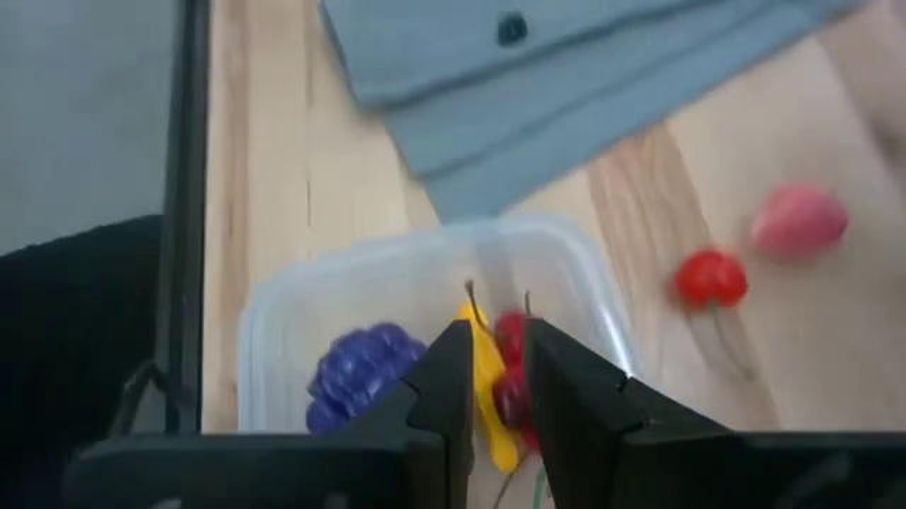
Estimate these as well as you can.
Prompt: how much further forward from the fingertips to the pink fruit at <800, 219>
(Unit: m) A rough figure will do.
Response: 0.08

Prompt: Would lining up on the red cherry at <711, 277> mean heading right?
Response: yes

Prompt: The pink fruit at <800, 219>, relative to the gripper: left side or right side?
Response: right

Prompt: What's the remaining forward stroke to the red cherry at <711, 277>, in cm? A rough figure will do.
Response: 7

